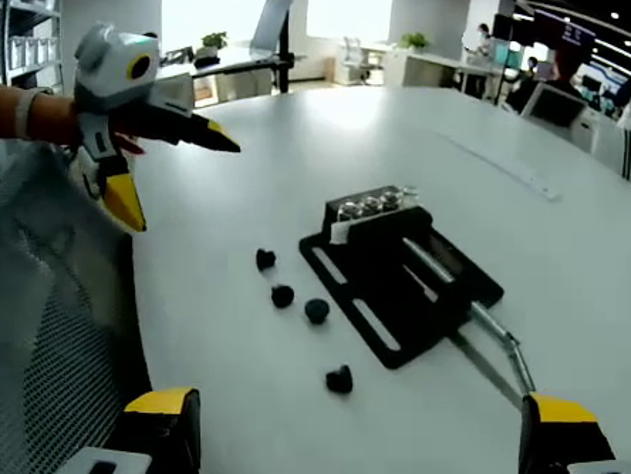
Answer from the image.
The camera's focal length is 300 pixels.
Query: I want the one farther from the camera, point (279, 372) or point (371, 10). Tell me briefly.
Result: Point (371, 10) is further away.
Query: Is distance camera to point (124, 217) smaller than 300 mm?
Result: Yes.
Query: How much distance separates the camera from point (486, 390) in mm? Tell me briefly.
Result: 171 mm or so.
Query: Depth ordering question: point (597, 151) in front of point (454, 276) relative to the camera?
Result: No.
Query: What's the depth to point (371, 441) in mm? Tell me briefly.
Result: The camera is 152 mm from point (371, 441).
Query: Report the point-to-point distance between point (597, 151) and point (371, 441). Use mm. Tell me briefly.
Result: I'd say 1130 mm.
